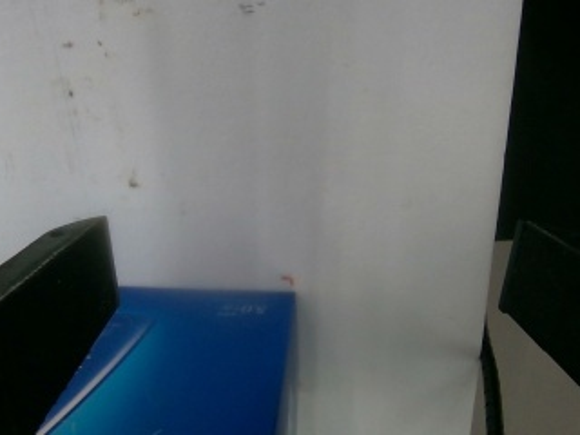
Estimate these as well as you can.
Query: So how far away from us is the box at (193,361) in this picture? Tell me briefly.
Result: The depth of the box at (193,361) is 8.8in.
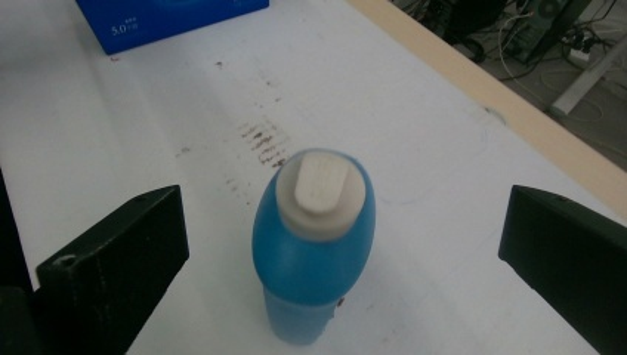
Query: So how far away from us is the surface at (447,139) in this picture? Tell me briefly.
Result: The depth of the surface at (447,139) is 14.9in.
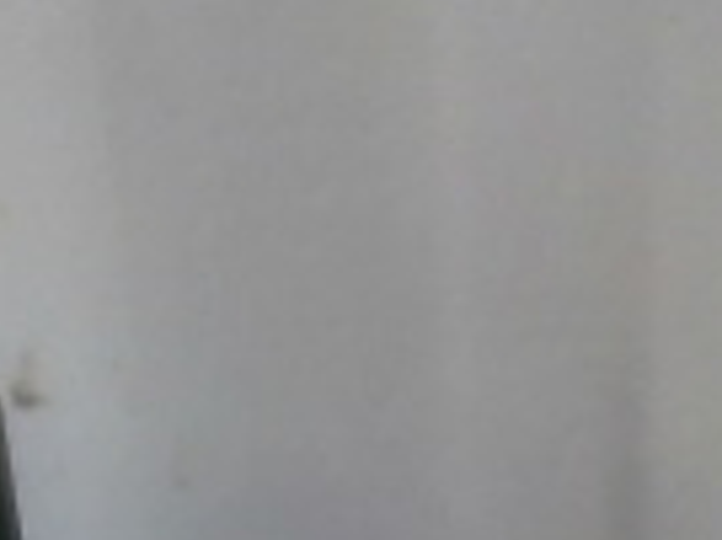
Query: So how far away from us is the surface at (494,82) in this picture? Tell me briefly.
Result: The depth of the surface at (494,82) is 9.9in.
